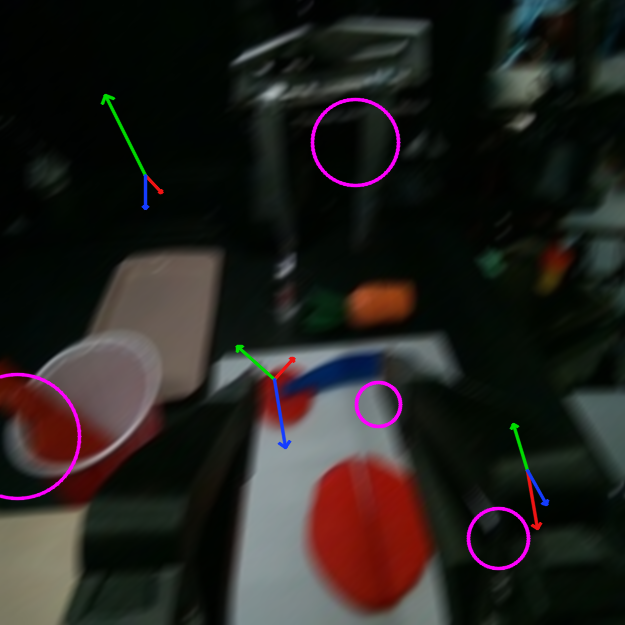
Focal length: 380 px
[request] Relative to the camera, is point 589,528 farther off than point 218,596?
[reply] no
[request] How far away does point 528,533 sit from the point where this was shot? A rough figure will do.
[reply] approx. 7 centimeters
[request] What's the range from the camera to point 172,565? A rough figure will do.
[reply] approx. 7 centimeters
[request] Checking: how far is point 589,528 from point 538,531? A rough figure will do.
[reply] approx. 1 centimeter
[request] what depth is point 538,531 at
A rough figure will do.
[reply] approx. 7 centimeters
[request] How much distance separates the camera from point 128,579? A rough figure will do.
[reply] approx. 7 centimeters
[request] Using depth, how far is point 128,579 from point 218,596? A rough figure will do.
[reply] approx. 4 centimeters
